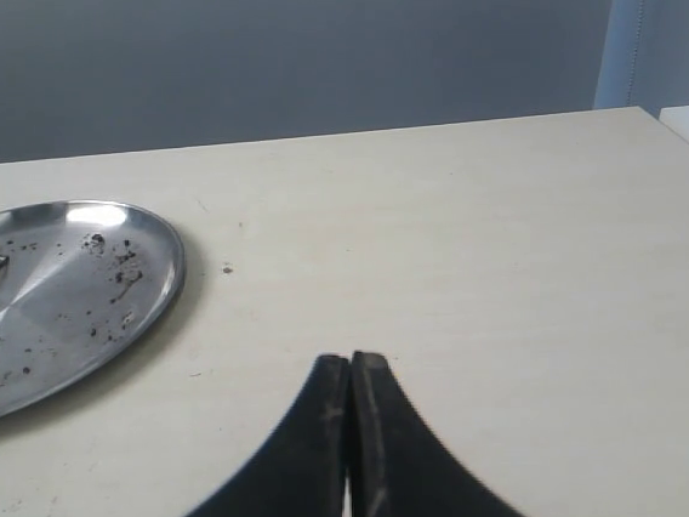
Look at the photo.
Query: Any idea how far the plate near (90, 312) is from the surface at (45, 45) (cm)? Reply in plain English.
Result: The vector from the plate near (90, 312) to the surface at (45, 45) has a length of 51.7 cm.
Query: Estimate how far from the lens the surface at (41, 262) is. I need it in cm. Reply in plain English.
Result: Relative to the camera, the surface at (41, 262) sits at a depth of 49.7 cm.
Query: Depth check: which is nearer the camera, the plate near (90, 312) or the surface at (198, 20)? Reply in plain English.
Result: Of the plate near (90, 312) and the surface at (198, 20), the camera is closer to the plate near (90, 312).
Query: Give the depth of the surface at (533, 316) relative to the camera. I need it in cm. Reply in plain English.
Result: Seen from the camera, the surface at (533, 316) lies at a depth of 41.4 cm.
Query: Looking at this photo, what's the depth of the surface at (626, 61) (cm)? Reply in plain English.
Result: Seen from the camera, the surface at (626, 61) lies at a depth of 79.4 cm.
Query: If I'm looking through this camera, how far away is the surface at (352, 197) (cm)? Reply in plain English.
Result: Along the camera's viewing axis, the surface at (352, 197) is 56.6 cm out.
